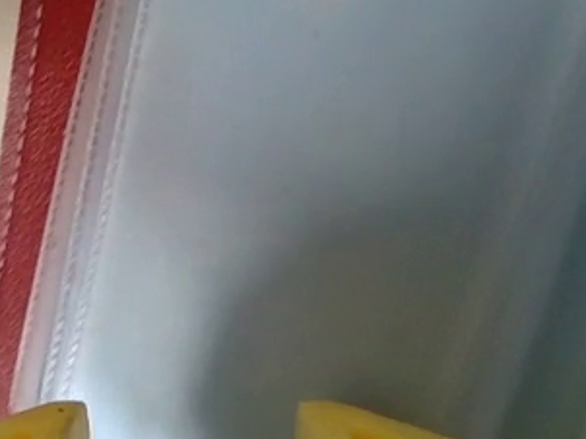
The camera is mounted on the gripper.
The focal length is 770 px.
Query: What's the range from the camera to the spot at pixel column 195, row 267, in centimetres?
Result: 10.9 centimetres, roughly.
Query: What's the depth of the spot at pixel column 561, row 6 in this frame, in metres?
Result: That's 0.087 metres.
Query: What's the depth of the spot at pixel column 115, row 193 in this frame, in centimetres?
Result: It's roughly 11.5 centimetres from the lens.
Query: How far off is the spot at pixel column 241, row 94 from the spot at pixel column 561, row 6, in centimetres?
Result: Around 4.0 centimetres, point to point.
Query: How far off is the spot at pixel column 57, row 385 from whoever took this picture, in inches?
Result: About 5.0 inches.
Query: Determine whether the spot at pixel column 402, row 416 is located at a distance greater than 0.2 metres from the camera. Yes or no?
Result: no
